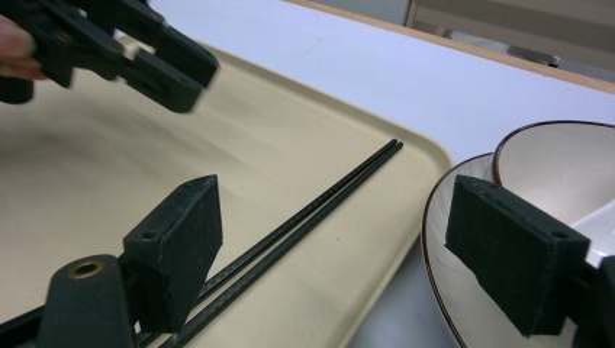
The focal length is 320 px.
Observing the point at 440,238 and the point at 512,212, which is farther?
the point at 440,238

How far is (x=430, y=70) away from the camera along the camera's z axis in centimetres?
34.9

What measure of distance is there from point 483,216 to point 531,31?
138.8 centimetres

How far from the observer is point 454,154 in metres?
0.242

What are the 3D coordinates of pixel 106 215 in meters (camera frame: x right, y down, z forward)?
(-0.119, 0.025, 0.186)

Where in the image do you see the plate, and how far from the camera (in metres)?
(435, 239), 0.153 metres

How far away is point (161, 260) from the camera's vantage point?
0.063 m

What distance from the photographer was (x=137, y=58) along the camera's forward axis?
0.552 feet

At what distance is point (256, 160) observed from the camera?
0.226 meters

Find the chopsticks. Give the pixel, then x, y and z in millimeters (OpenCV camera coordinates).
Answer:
(319, 210), at (8, 23, 191)

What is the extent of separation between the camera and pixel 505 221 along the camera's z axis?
0.247 ft

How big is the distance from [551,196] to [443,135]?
0.110 metres

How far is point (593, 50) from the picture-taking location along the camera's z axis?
103.7cm

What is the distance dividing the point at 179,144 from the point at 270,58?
17.1cm

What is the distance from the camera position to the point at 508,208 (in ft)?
0.251

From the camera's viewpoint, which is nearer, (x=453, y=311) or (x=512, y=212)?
(x=512, y=212)

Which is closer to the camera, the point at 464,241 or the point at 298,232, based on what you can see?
the point at 464,241

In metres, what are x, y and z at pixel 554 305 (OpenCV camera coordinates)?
(0.052, 0.028, 0.066)

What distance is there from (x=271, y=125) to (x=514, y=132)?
0.168 m
